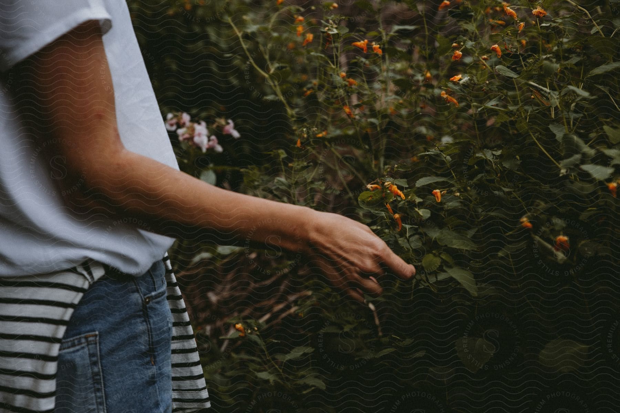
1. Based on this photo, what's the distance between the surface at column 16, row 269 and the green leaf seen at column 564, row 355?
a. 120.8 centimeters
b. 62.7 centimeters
b.
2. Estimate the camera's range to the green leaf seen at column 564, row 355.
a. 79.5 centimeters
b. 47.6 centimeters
a.
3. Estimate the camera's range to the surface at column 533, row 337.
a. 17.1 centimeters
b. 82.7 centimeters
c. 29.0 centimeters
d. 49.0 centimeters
b.
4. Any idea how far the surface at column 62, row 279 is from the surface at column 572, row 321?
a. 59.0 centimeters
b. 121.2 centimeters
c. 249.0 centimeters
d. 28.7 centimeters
a.
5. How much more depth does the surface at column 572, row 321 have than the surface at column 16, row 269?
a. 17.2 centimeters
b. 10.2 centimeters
a.
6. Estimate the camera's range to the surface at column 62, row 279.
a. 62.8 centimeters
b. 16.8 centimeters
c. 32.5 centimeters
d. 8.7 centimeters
a.
